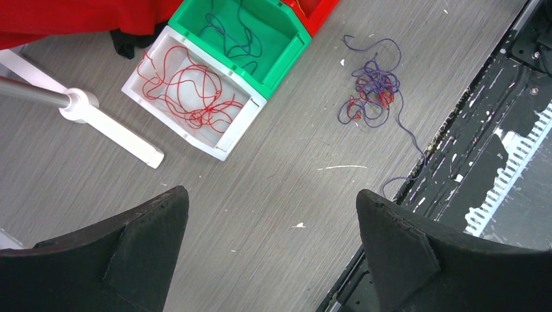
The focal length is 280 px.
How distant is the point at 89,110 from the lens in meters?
0.483

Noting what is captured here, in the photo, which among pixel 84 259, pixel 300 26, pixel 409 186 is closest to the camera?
pixel 84 259

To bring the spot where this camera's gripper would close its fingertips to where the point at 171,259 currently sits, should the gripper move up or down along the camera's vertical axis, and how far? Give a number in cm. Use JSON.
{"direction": "down", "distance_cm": 2.7}

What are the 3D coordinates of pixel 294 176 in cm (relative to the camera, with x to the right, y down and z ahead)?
(3.1, 3.1, 47.1)

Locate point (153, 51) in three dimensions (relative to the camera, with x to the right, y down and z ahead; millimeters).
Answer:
(-181, -158, 414)

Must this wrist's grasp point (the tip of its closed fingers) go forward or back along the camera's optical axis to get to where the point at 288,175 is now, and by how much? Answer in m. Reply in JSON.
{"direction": "forward", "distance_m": 0.322}

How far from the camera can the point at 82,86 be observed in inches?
20.05

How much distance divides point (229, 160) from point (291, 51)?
0.206m

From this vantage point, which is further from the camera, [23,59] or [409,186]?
[23,59]

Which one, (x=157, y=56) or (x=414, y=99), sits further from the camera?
(x=414, y=99)

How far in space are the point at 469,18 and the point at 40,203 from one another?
0.812m

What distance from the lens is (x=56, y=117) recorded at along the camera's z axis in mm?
512

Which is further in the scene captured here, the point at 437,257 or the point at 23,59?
the point at 23,59

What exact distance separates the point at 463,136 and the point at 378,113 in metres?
0.138

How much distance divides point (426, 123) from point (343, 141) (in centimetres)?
13.6

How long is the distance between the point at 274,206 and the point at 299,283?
0.438 feet

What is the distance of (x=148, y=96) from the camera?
46.3 cm

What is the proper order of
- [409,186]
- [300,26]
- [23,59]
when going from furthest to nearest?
[23,59] → [409,186] → [300,26]

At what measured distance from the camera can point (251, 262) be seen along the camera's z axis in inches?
18.65

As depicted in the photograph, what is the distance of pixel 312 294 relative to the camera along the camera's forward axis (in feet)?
1.520

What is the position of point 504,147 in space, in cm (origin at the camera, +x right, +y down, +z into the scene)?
(35.9, -1.6, 43.8)

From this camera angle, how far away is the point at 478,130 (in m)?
0.448

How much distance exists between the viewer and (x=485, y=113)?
17.55 inches

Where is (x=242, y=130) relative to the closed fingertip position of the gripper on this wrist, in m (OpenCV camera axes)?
(-0.050, -0.061, 0.297)

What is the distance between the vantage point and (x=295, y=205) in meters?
0.470

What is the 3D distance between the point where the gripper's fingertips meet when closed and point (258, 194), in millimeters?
330

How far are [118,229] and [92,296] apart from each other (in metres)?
0.019
